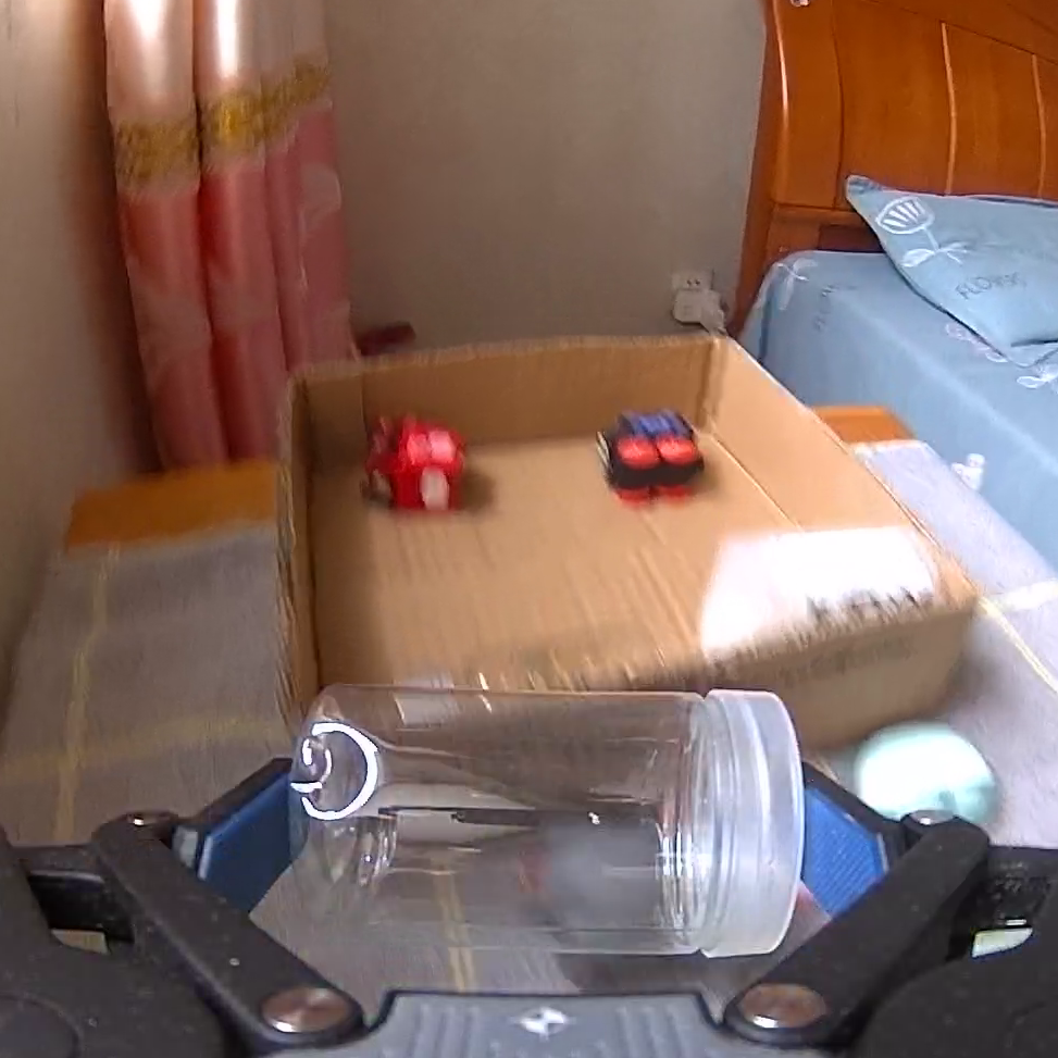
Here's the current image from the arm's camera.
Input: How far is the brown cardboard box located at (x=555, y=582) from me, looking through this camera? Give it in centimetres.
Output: About 36.7 cm from the camera.
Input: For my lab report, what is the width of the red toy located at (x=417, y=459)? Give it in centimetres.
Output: Looks like 4.9 cm.
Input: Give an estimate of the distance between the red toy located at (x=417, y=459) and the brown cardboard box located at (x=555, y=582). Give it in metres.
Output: Roughly 0.094 m in a straight line.
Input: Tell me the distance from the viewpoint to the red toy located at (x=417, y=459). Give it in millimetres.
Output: Roughly 393 mm.
